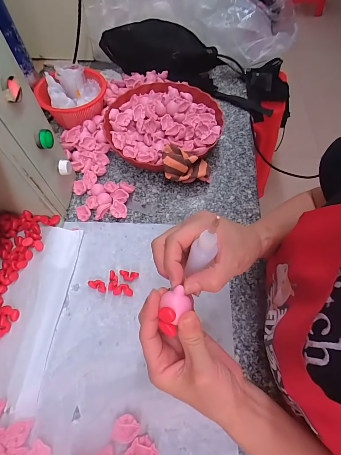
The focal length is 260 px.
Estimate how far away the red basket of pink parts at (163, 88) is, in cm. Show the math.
Endpoints: (113, 150), (203, 91)
Physical size ≈ 23.2 cm
Apparent size = sqrt((203 - 113)^2 + (150 - 91)^2) = 108 px
Depth = focal length * physical size / apparent size = 260 * 23.2 / 108 = 55.9 cm
